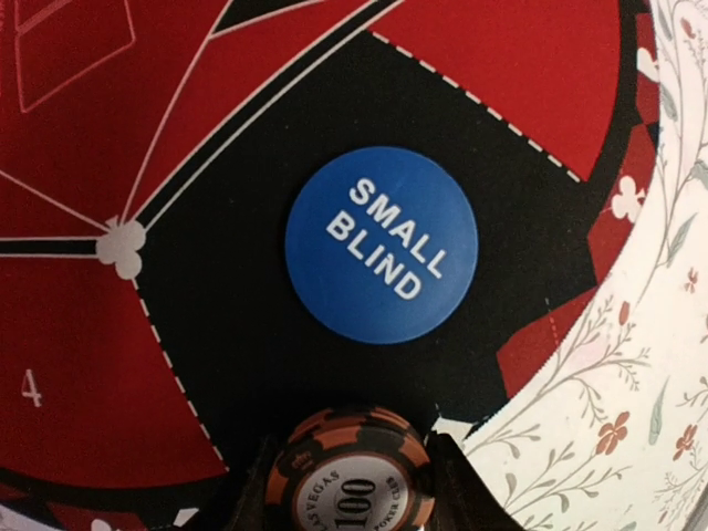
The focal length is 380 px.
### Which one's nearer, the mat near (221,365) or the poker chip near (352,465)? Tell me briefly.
The poker chip is in front.

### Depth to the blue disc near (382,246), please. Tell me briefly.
That's 9.1 cm.

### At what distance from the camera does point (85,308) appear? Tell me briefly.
The camera is 8.8 cm from point (85,308).

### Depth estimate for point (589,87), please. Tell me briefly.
It's roughly 9.8 cm from the lens.

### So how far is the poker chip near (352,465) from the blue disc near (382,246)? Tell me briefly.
roughly 5.1 cm

